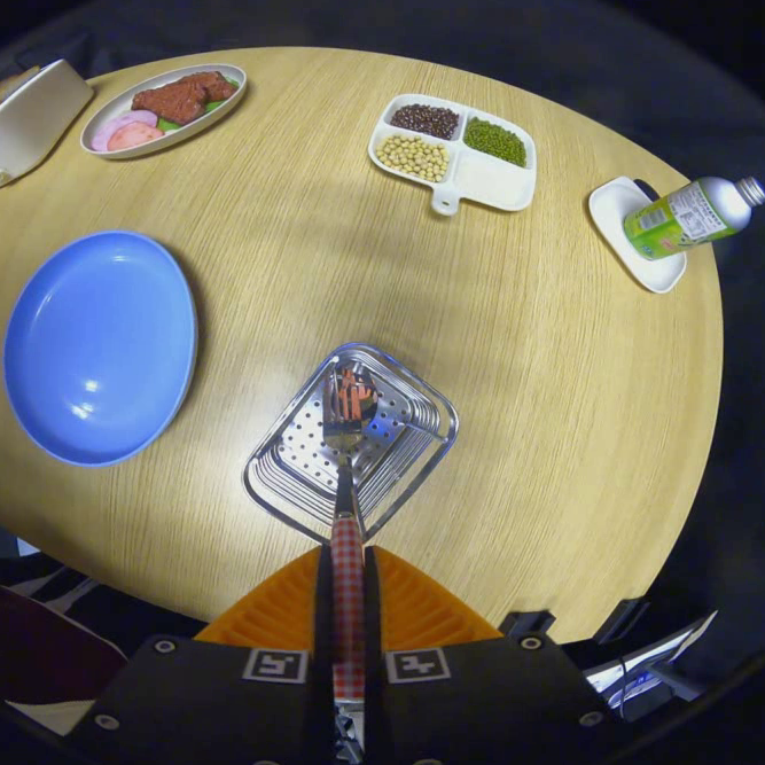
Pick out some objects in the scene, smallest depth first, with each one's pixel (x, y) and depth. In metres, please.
white divided dish: [476, 177], 0.249 m
blue plate: [100, 343], 0.252 m
white divided dish: [610, 203], 0.258 m

